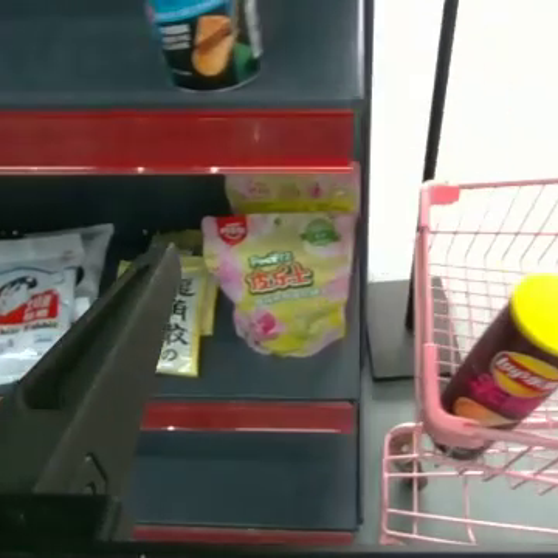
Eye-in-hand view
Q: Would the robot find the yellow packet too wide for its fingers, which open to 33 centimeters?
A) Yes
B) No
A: B
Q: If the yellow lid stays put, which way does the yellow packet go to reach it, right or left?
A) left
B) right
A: B
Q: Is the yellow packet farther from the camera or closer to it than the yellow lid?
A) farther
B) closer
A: A
